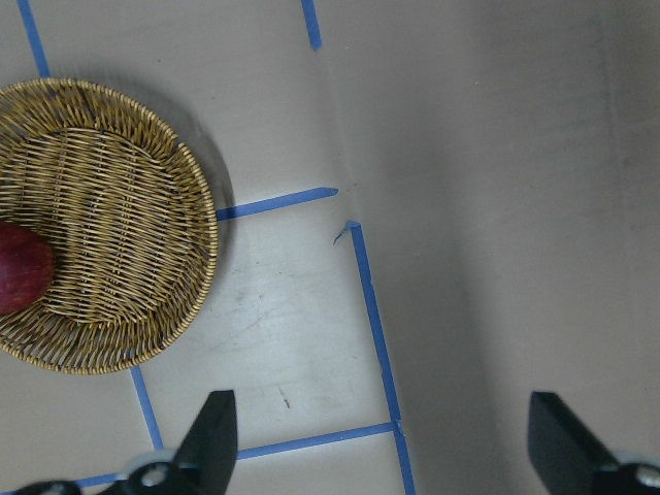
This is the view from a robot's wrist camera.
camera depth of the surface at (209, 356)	46.4 cm
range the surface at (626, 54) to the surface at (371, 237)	26.4 cm
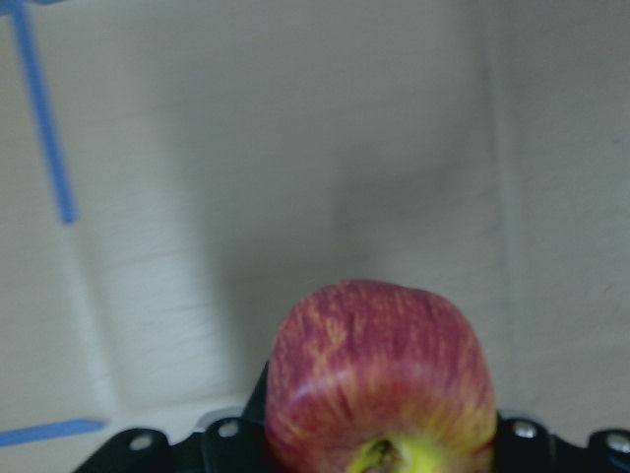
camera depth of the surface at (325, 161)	26.4 cm
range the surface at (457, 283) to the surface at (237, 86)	17.2 cm
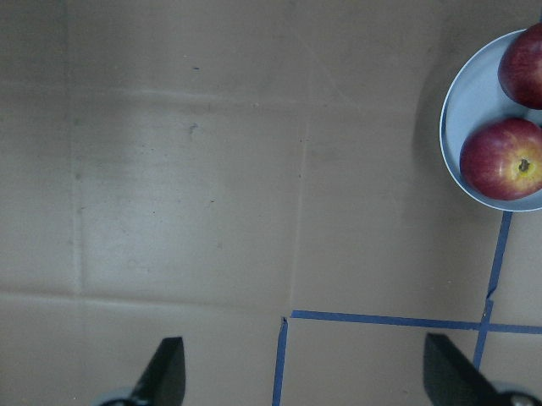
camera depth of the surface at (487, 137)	36.7 cm
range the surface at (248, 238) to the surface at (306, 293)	9.5 cm
